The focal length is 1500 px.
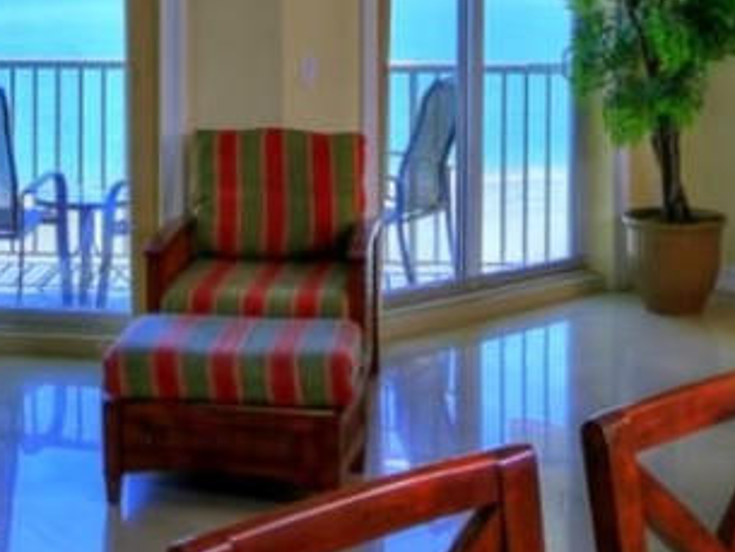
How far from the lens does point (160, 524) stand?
157 inches

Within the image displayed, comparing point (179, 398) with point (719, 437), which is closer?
point (179, 398)

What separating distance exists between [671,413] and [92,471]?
119 inches

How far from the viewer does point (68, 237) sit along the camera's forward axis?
5.97 metres

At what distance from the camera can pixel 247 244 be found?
5.20 m

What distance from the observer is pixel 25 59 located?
580 cm

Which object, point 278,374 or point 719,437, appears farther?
point 719,437

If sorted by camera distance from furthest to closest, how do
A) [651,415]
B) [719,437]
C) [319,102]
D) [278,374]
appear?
[319,102], [719,437], [278,374], [651,415]

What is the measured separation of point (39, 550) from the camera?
3797mm

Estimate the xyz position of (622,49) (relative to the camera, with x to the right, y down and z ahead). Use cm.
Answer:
(106, -94, 631)

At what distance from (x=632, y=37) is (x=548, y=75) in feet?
1.77

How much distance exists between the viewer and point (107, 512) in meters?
4.08

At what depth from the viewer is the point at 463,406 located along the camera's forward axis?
17.0 ft

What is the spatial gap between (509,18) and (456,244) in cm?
101

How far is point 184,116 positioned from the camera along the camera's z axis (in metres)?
5.65

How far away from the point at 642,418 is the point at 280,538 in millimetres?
490

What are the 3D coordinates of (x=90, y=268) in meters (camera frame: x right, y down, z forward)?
(-1.12, -0.03, 6.00)

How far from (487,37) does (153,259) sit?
7.42 ft

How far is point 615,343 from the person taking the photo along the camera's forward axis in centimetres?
605

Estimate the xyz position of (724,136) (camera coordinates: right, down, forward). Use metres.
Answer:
(1.60, -0.64, 6.92)

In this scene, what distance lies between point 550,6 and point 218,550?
5704 millimetres

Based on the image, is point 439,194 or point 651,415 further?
point 439,194

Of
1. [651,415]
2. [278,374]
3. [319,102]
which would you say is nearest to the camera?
[651,415]
